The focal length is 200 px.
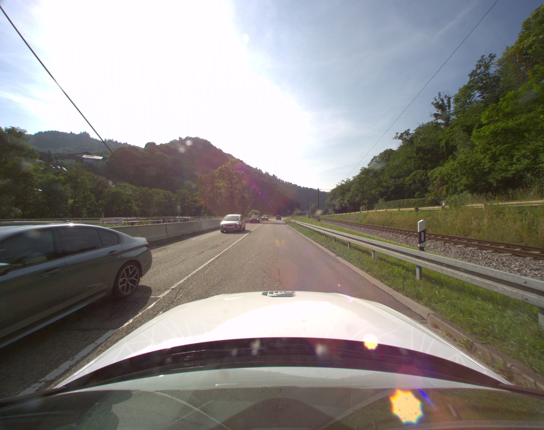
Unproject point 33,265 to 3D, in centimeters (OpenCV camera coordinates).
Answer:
(-293, 62, 246)

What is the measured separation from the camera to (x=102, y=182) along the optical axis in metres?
77.8

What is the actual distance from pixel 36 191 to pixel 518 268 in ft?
220

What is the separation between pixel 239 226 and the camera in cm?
1900

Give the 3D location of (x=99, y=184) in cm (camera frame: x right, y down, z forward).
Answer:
(-6559, -1087, 7566)

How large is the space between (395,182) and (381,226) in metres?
27.2

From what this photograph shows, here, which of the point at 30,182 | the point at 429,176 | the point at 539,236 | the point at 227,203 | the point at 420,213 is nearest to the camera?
the point at 539,236

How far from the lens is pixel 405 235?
531 inches

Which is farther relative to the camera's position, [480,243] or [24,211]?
[24,211]

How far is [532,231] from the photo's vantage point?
9.52 meters

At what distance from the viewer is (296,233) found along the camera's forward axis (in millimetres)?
16915

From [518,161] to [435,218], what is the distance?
20.9 feet

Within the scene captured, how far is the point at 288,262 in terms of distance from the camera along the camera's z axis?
21.6 ft

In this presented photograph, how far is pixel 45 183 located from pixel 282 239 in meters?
62.1

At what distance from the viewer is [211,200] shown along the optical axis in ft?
169

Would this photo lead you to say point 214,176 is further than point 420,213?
Yes

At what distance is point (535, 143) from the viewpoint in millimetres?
13429

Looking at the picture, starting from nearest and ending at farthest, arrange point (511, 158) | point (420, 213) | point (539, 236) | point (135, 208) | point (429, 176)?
point (539, 236), point (511, 158), point (420, 213), point (429, 176), point (135, 208)

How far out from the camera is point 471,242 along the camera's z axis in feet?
33.9

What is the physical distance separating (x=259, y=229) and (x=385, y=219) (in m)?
16.0

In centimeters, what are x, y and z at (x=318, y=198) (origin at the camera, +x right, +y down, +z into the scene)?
(1019, -356, 4807)

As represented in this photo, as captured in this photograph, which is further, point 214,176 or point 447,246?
point 214,176

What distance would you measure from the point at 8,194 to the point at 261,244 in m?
62.6
